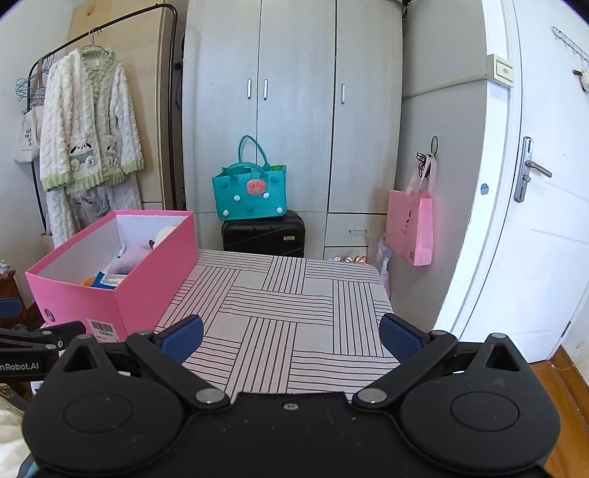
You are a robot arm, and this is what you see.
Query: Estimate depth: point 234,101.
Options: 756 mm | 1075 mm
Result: 1075 mm
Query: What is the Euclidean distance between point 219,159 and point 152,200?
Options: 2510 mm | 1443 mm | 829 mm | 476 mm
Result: 476 mm
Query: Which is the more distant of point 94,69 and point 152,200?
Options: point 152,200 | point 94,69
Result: point 152,200
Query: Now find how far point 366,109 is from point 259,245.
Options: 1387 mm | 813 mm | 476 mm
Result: 813 mm
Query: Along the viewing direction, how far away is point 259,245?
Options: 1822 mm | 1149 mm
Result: 1149 mm
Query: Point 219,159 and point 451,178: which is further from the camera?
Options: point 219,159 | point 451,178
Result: point 219,159
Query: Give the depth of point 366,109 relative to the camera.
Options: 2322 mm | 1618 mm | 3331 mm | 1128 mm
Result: 1128 mm
